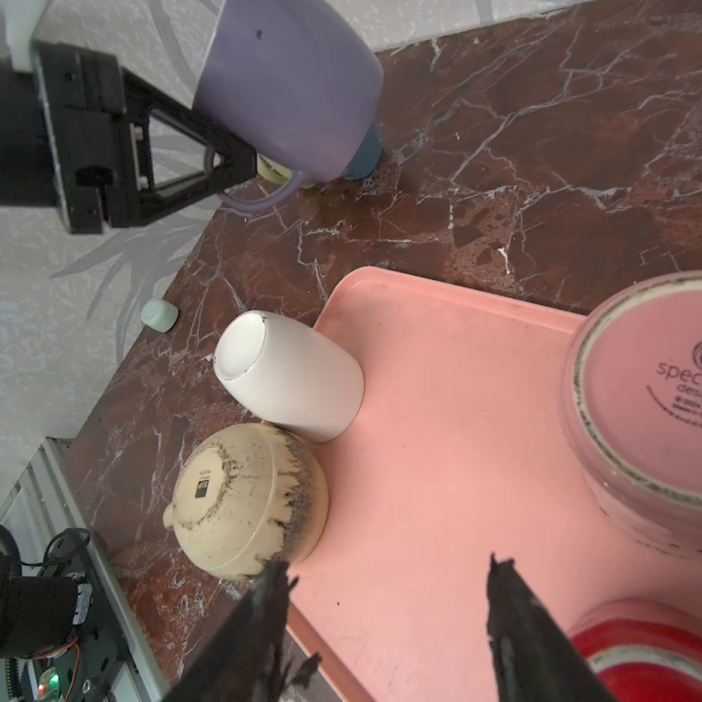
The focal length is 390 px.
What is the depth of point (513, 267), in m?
0.318
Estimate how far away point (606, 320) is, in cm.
14.8
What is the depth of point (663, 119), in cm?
30.3
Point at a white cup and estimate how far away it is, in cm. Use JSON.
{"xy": [285, 371], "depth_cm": 27.7}
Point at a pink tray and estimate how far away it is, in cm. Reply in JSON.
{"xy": [453, 469], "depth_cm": 27.5}
